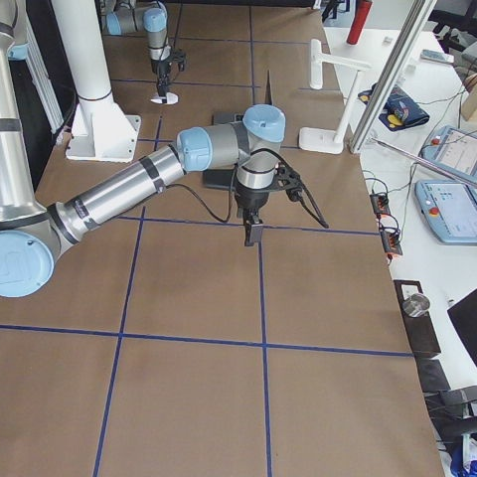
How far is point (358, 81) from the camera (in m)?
1.246
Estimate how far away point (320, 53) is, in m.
1.231
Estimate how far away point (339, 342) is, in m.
1.011
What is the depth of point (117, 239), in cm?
120.4
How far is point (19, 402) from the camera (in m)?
0.924
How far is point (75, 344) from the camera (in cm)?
100.8
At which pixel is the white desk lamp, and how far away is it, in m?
(323, 140), 1.448 m
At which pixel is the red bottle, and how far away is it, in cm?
(361, 15), 200.7 cm
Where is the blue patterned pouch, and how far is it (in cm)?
(400, 109), 171.6 cm
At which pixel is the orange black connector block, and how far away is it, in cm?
(389, 226), 135.2 cm
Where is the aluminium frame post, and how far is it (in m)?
(356, 145), 1.411 m
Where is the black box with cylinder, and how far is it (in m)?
(414, 304), 1.083 m
